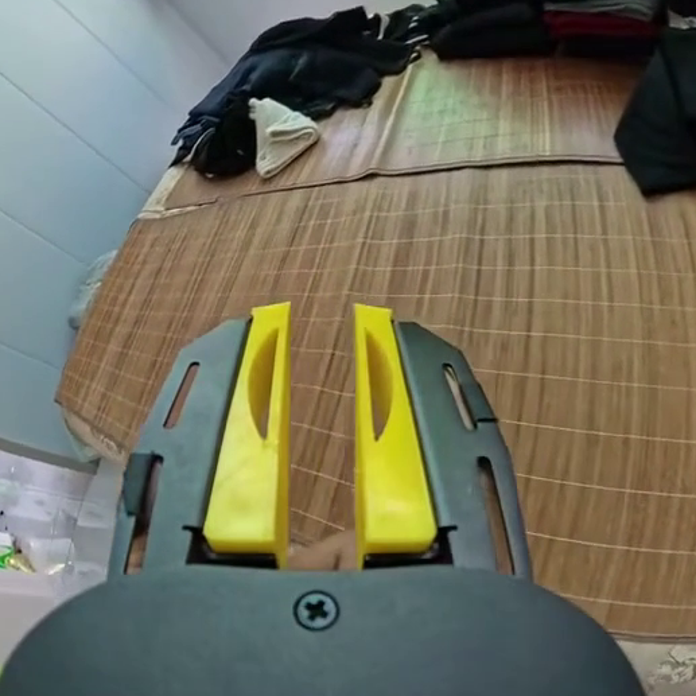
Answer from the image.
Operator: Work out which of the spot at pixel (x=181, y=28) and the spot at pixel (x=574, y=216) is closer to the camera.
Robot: The spot at pixel (x=574, y=216)
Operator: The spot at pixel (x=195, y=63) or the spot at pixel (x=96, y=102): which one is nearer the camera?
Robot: The spot at pixel (x=96, y=102)
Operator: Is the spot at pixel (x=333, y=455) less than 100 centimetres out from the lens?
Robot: Yes
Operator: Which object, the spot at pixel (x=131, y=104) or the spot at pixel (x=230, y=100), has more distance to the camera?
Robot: The spot at pixel (x=131, y=104)
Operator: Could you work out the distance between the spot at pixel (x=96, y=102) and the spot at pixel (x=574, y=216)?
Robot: 206 centimetres
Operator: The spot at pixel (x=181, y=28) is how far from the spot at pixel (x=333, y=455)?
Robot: 250 centimetres
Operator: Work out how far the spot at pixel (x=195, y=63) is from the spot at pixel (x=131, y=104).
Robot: 55 centimetres
